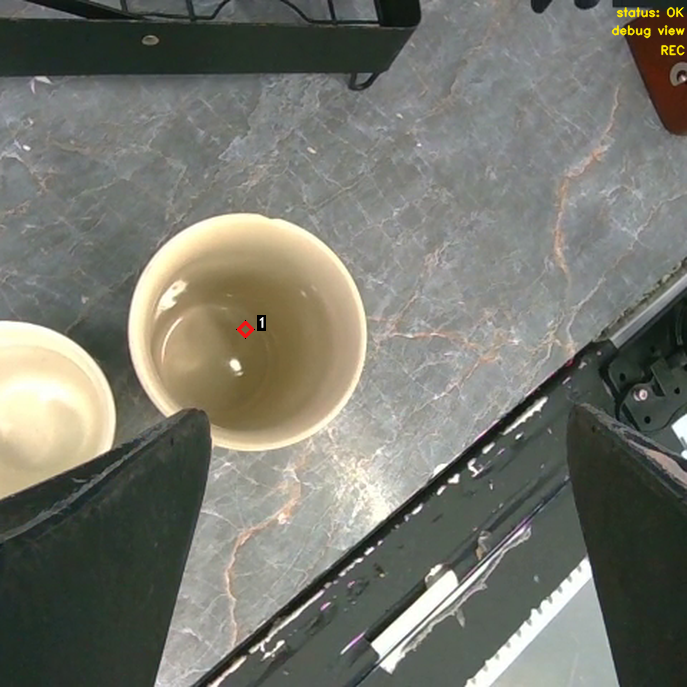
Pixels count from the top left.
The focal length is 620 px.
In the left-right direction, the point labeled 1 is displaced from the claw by 85 millimeters left.
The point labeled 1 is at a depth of 370 millimeters.
